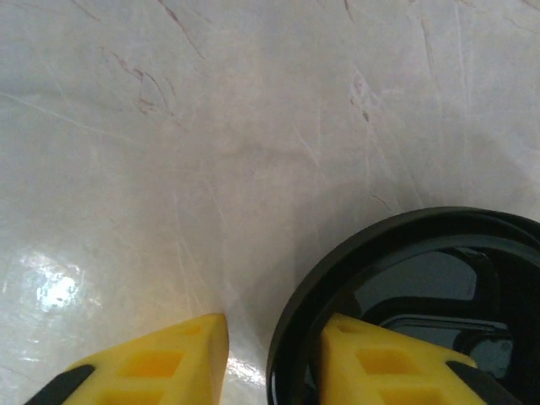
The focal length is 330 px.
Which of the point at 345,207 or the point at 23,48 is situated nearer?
the point at 23,48

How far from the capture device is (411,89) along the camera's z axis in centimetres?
8.8

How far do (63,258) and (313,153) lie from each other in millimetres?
67

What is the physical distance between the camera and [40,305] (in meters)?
0.081

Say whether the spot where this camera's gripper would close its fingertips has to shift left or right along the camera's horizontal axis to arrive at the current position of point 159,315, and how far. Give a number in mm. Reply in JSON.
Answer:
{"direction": "left", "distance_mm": 29}

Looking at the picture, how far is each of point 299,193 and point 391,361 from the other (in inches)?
1.74

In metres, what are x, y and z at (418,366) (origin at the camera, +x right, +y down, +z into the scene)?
(0.029, 0.031, 0.062)

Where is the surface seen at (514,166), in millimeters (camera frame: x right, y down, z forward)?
(76, -11, 100)

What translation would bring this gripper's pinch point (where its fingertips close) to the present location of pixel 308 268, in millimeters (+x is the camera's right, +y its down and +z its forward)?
(11, -17, 1)

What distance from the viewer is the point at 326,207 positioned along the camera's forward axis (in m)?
0.091

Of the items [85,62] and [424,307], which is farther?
[424,307]

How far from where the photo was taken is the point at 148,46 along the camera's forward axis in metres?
0.074

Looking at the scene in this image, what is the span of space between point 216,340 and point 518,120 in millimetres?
105

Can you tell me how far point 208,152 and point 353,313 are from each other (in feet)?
0.197

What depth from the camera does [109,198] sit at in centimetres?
7.9

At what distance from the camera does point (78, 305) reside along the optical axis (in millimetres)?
83

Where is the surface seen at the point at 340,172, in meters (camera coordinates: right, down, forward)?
(0.020, -0.008, 0.089)

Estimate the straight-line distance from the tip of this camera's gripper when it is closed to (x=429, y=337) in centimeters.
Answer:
4.9

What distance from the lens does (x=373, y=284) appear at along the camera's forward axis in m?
0.093

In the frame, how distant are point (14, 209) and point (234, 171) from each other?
0.169ft

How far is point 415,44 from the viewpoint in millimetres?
85

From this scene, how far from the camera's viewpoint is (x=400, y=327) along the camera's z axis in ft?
0.315

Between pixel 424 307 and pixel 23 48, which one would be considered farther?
pixel 424 307

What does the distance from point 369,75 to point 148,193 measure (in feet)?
0.208
